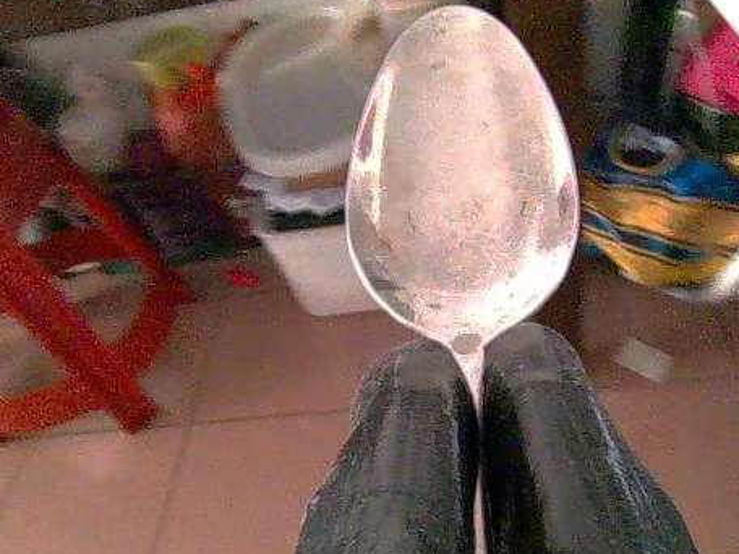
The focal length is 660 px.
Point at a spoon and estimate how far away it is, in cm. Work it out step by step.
Position in the image: (462, 183)
Endpoints: (388, 312), (534, 65)
Span in the image = sqrt((534 - 388)^2 + (312 - 65)^2) = 287 px
Real span: about 5.1 cm
Depth = focal length * real span / span in the image = 660 * 5.1 / 287 = 11.7 cm
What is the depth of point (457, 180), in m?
0.116
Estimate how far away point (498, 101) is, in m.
0.116
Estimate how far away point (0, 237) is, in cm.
85.3
